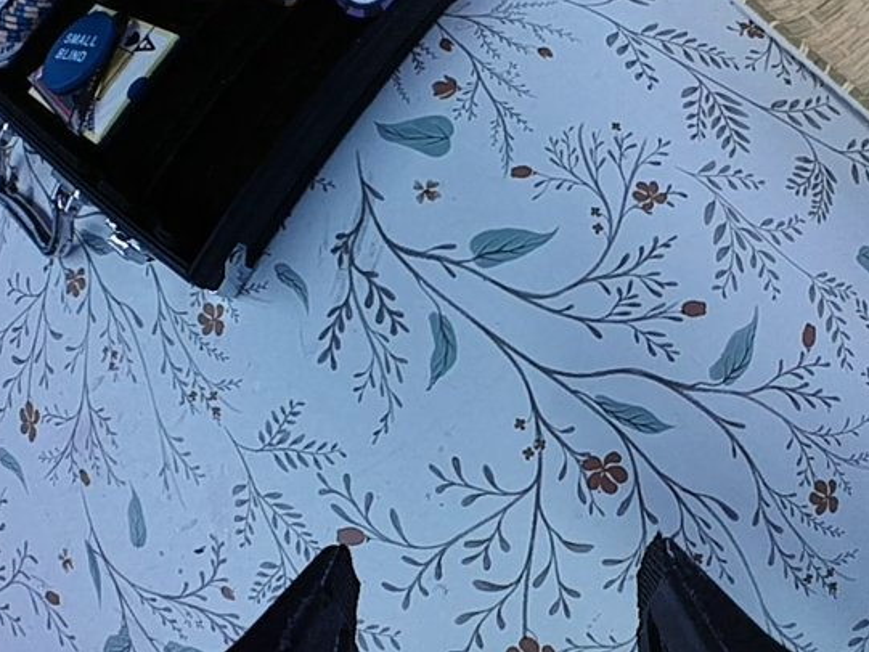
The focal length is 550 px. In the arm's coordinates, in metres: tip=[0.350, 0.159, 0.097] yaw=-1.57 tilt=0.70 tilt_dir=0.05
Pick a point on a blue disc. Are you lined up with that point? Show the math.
Blue disc: at (82, 48)
Spot straight below the gripper: (507, 506)
Gap right in the image ≈ -0.203 m
Gap up in the image ≈ 0.196 m
Image right, in the arm's axes = (cos(yaw), sin(yaw)) = (cos(-1.57), sin(-1.57)) = (0.001, -1.000)
Image up, in the arm's axes = (-sin(yaw), cos(yaw)) = (1.000, 0.001)
Move = gap right * image right + gap up * image up = -0.203 * (0.001, -1.000) + 0.196 * (1.000, 0.001) = (0.196, 0.203) m
New position = tip + move = (0.350, 0.159) + (0.196, 0.203) = (0.546, 0.362) m
Length of the move = sqrt(0.196^2 + 0.203^2) = 0.282 m
Lined up (within 0.02 m)? 0.282 >= 0.02, so no
